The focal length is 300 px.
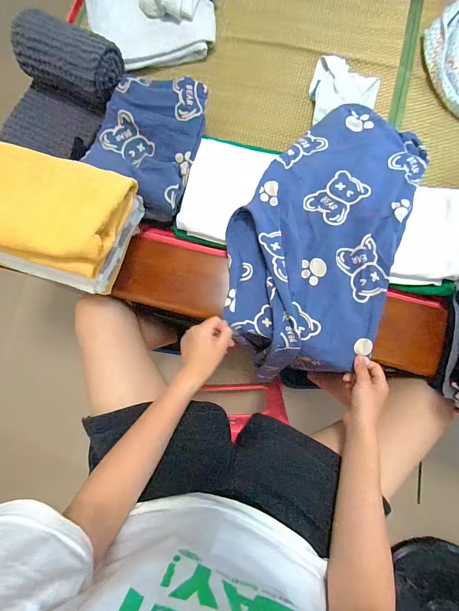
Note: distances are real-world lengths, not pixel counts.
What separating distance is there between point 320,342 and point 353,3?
76.1 cm

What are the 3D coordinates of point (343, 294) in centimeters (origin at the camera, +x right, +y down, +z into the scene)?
(19.8, -1.9, 51.5)

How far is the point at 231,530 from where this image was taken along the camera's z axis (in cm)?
35.5

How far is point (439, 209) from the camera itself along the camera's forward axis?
53.3 cm

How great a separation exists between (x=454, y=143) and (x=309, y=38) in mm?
385

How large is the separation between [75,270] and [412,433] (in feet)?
1.84

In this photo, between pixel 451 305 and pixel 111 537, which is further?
pixel 451 305

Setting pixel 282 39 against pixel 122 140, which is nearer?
pixel 122 140

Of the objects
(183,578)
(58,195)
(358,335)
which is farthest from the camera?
(358,335)

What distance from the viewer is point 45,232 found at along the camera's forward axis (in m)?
0.41

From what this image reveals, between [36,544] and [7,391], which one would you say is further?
[7,391]

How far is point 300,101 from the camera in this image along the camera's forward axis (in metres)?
0.63

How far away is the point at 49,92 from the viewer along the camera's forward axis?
1.958ft

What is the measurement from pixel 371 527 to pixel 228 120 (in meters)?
0.74

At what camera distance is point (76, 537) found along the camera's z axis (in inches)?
11.34

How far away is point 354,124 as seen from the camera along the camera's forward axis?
53.7 cm

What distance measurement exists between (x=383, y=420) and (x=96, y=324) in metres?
0.48

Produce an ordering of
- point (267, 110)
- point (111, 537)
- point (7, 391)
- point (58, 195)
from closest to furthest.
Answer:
1. point (111, 537)
2. point (58, 195)
3. point (267, 110)
4. point (7, 391)

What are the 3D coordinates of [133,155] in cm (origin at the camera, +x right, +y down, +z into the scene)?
(-17.6, -27.4, 54.1)

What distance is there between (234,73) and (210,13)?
5.31 inches

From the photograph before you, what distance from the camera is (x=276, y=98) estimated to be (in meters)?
0.64

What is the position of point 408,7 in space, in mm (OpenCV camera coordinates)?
(395, -660, 654)

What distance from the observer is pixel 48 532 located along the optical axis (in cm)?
27.8
